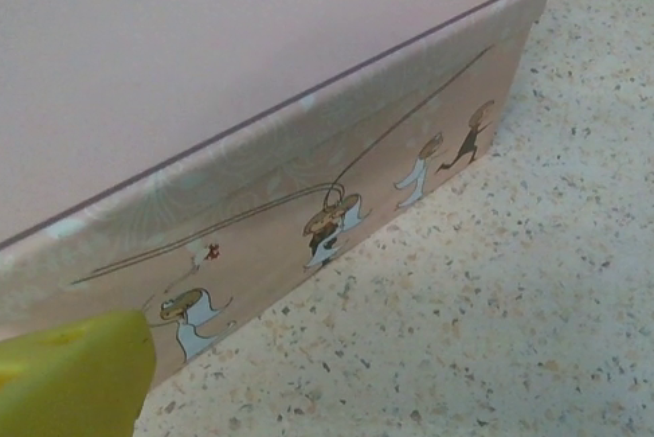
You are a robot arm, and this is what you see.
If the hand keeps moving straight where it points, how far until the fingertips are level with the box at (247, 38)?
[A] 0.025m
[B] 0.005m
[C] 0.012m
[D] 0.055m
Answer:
[D]
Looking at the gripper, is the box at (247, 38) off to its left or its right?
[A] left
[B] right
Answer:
[A]
